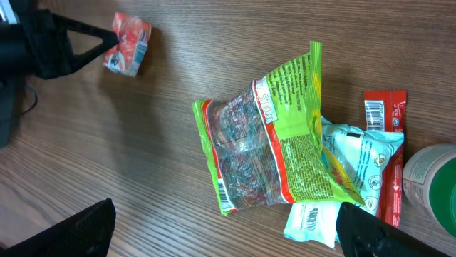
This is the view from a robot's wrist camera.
If the green lid were slid straight up to the top edge of the photo, would it still be in the left half? No.
Pulled directly away from the camera, would the green lid lead the way ahead of the green packet at pixel 273,166? No.
Hit the green lid sideways toward the farthest side edge of the frame. Which way is that, left or right? Left.
If this were one lens of a stereo pair, which would show the smaller disparity between left and right images: the green packet at pixel 273,166 or the green lid? The green packet.
If this shot were displayed mirrored, like a selfie preview, is the green packet at pixel 273,166 on the right or left of the red-orange packet at pixel 124,56? Left.
If the arm adds an item to the right end of the row formed by the green packet at pixel 273,166 and the red-orange packet at pixel 124,56, which one does it go next to, the green packet at pixel 273,166 or the red-orange packet at pixel 124,56? The green packet.
